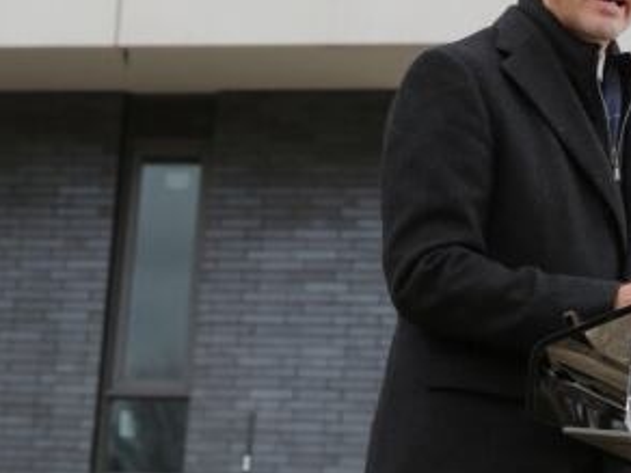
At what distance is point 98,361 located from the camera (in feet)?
57.0

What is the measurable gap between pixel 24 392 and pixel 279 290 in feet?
5.77

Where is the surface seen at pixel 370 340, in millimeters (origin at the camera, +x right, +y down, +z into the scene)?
(331, 623, 16608)

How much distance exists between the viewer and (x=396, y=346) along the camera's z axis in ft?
13.9

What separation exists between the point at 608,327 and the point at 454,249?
37cm

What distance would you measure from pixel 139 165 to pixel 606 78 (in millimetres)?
13462

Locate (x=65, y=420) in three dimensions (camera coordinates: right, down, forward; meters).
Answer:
(-1.55, 1.14, 17.35)

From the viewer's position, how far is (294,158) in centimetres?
1727

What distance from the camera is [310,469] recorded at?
16568mm

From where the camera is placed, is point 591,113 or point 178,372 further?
point 178,372

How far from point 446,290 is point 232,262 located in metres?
13.2

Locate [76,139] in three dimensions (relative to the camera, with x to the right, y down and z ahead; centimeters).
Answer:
(-152, -62, 1782)

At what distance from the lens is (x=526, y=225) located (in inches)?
169

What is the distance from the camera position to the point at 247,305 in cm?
1711

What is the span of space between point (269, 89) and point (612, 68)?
1288 cm

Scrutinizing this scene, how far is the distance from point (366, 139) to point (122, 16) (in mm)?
1667

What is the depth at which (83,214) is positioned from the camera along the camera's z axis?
695 inches

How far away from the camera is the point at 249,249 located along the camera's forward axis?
17.2m

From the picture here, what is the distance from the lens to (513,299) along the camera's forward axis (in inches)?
160

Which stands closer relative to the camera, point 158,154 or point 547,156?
point 547,156

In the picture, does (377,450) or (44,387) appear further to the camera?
(44,387)
